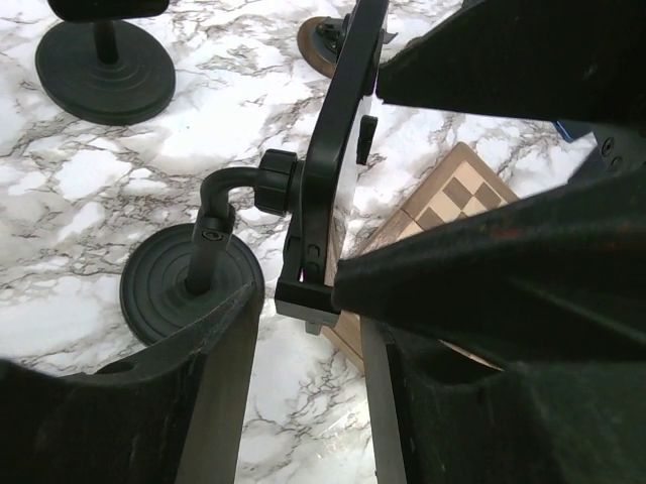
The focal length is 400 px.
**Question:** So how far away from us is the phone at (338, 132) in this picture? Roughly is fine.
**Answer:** 8 centimetres

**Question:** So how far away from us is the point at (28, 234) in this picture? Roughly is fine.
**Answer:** 30 centimetres

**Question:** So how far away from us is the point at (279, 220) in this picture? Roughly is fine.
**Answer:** 38 centimetres

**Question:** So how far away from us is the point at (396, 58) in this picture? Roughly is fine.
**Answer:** 13 centimetres

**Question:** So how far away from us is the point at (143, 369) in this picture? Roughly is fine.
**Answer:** 7 centimetres

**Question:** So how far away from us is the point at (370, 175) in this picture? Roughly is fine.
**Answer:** 43 centimetres

